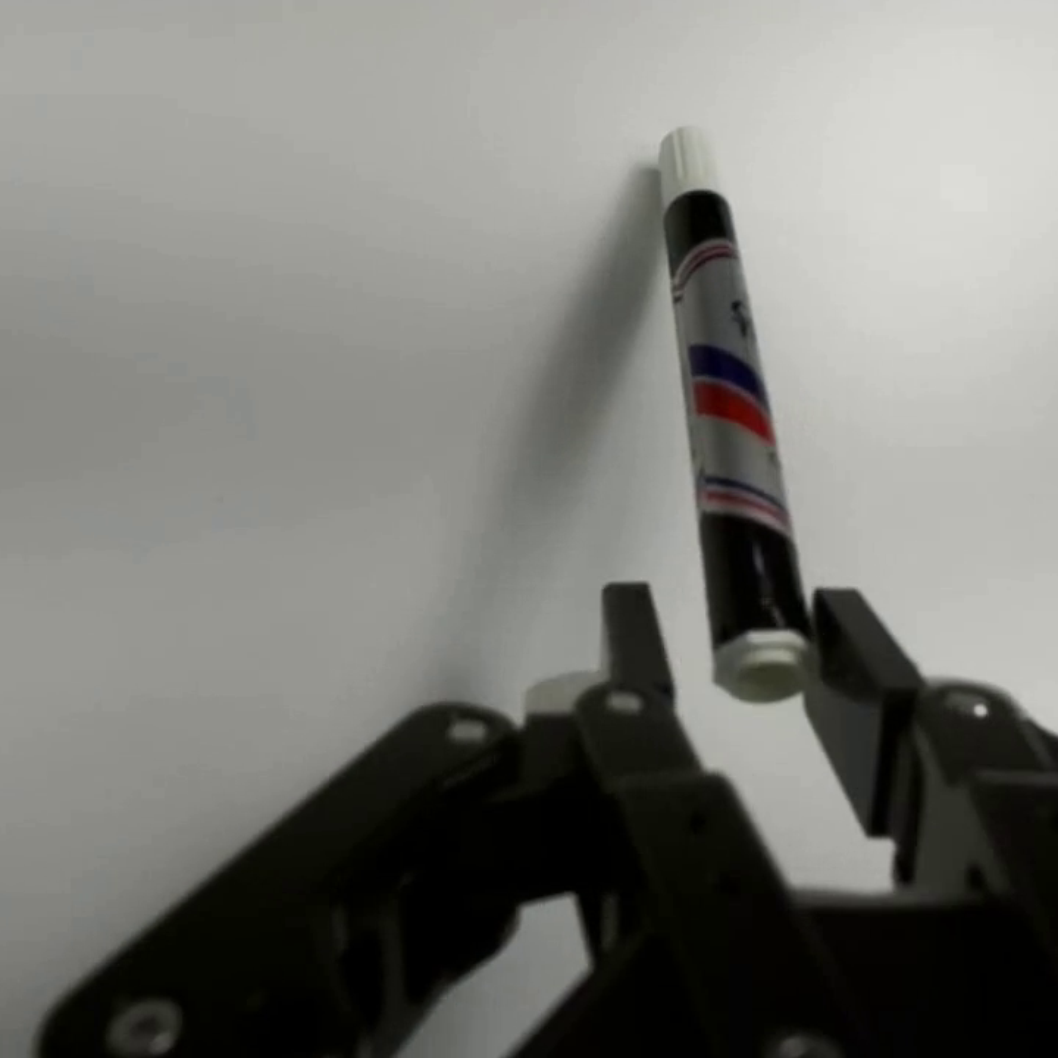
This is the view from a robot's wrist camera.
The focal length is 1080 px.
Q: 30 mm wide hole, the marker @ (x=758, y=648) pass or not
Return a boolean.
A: True
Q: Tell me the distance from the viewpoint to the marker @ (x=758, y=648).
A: Its depth is about 15.5 cm.
